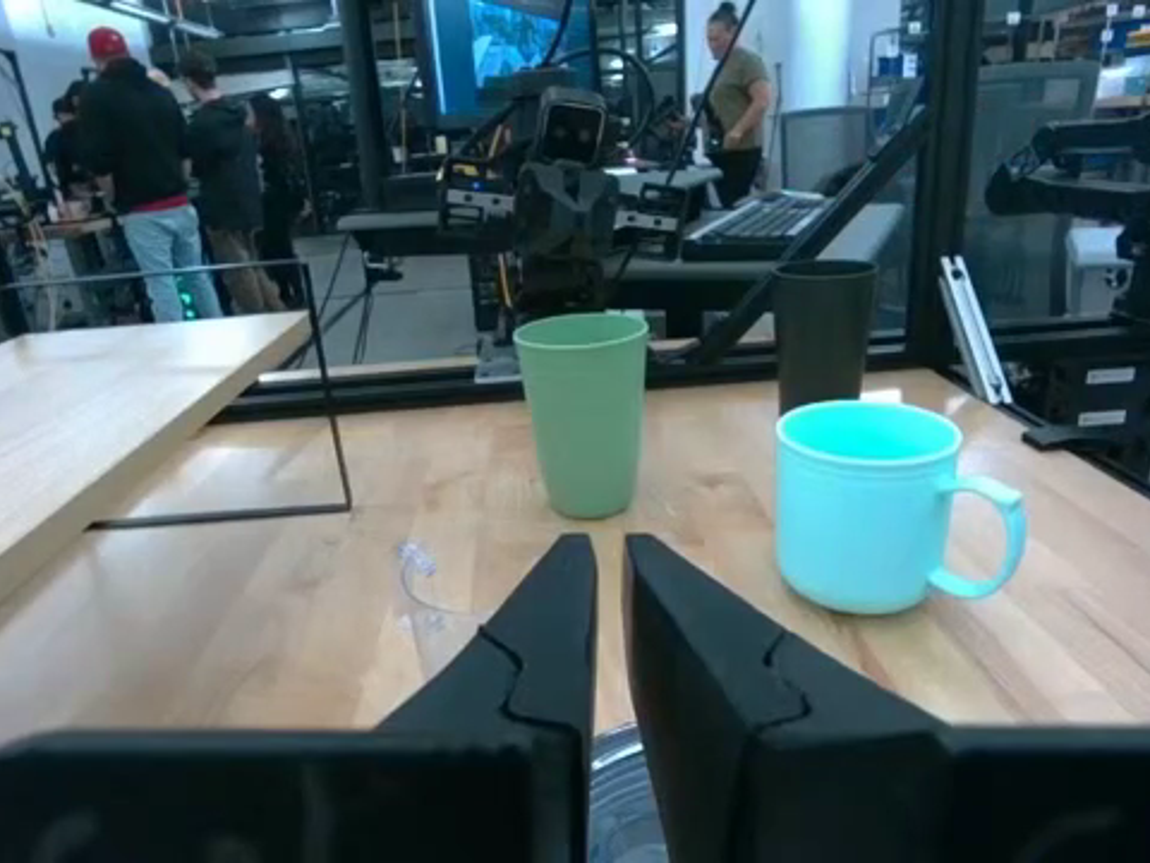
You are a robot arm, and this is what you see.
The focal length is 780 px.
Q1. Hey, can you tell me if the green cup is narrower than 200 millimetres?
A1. yes

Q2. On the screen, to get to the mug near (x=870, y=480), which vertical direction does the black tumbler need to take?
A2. down

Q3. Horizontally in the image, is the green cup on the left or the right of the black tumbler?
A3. left

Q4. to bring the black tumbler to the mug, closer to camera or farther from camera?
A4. closer

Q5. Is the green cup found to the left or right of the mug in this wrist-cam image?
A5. left

